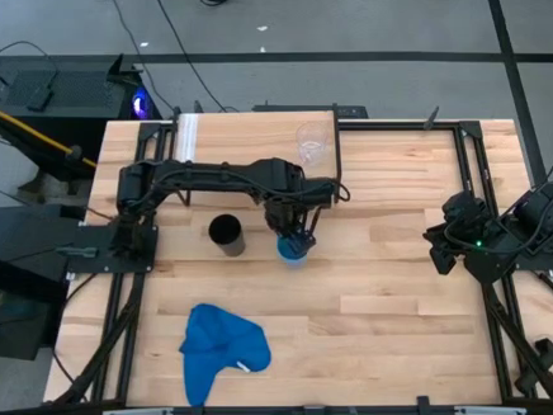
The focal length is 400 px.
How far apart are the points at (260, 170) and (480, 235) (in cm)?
40.2
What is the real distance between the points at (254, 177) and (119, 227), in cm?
33.6
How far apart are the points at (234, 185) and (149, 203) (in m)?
0.147
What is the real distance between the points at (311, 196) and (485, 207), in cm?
34.2
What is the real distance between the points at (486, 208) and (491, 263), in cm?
20.1
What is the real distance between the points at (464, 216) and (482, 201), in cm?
11.5
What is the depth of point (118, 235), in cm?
87.5
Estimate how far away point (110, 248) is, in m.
0.902
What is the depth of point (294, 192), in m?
0.761
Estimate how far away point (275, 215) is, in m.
0.822
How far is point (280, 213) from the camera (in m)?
0.813
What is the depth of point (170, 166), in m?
0.677
